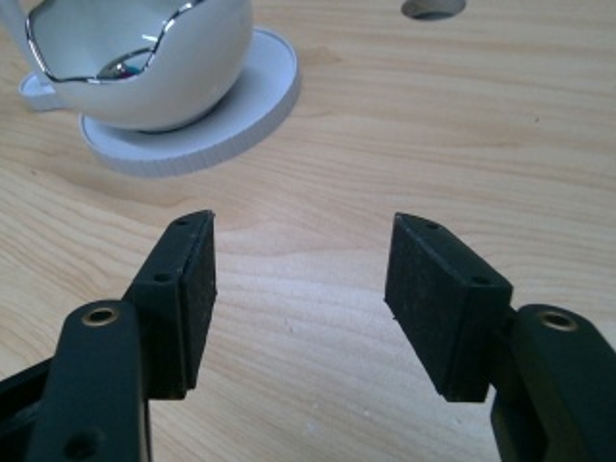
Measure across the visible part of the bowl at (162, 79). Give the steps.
True size ≈ 11.8 cm
Edge pixels: (39, 65), (241, 65)
Size in the image = 241 - 39 = 202 px
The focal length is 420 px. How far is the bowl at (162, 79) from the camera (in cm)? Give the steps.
Depth = focal length × true size / size in the image = 420 × 11.8 / 202 = 24.5 cm
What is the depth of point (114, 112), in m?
0.24
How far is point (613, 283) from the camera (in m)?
0.17
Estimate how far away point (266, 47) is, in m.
0.32
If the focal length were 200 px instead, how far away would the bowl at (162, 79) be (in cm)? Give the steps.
Depth = focal length × true size / size in the image = 200 × 11.8 / 202 = 11.7 cm
